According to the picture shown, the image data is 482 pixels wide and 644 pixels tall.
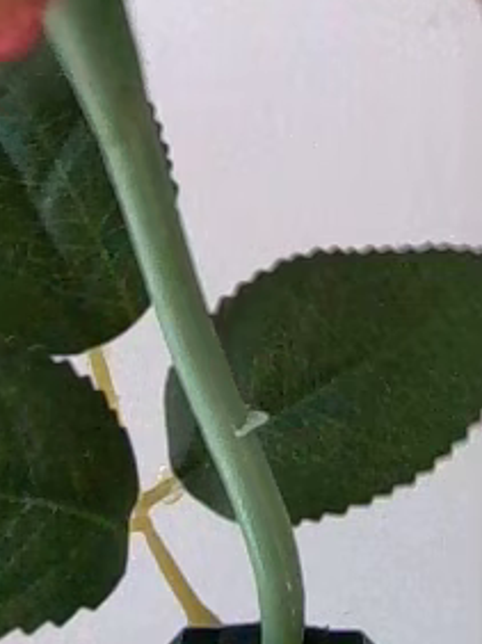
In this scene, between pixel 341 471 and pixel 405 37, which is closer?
pixel 341 471

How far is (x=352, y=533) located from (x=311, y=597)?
0.022 metres

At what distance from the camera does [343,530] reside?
0.278 m

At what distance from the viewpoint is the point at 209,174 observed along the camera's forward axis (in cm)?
26.4

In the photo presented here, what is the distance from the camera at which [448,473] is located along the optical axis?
10.95 inches

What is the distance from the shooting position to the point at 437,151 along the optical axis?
26.8 centimetres

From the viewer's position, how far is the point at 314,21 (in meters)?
0.262

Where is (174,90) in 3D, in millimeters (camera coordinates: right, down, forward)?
(-20, -69, 261)

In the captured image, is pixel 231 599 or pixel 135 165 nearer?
pixel 135 165

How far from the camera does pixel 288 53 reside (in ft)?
0.861

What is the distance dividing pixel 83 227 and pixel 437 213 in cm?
18.7

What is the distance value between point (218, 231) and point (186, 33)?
0.060 meters

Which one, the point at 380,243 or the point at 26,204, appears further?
the point at 380,243

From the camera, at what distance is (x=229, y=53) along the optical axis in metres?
0.261

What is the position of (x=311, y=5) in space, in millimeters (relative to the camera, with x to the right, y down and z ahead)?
(21, -96, 261)

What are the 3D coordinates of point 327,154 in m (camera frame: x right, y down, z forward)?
(0.026, -0.051, 0.266)

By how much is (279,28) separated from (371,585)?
17.0 centimetres

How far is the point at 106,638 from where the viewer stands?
0.276 meters

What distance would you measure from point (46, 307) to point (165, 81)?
17.3 centimetres

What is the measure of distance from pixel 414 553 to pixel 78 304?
20.3cm

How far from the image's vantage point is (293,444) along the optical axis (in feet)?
0.325
